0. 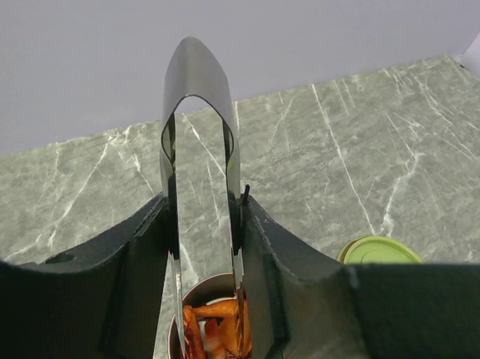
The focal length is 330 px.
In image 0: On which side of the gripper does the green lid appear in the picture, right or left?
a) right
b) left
a

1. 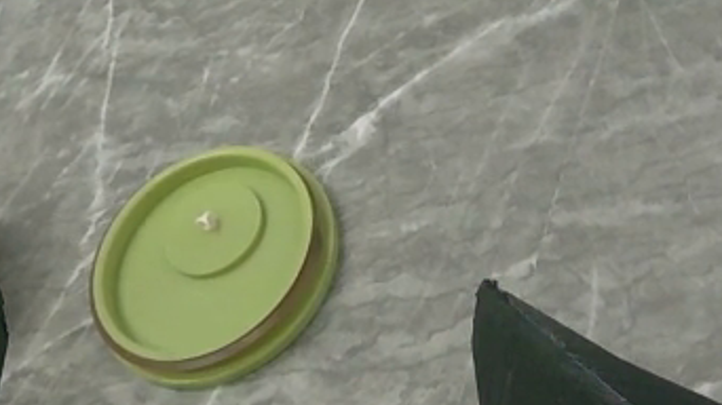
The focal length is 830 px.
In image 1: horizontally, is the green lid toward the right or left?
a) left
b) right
a

